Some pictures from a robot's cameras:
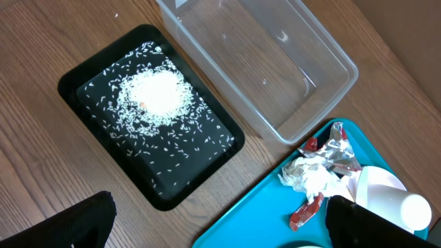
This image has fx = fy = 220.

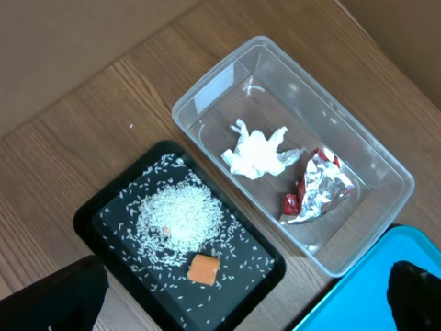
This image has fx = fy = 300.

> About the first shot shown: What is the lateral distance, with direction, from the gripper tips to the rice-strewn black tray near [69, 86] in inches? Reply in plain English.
For the rice-strewn black tray near [69, 86]: 9.7 in to the left.
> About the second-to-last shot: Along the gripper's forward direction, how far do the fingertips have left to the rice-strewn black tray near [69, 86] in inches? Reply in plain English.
The rice-strewn black tray near [69, 86] is 11.0 in ahead.
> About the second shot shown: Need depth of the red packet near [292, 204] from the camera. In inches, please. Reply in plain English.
It's about 17.5 in away.
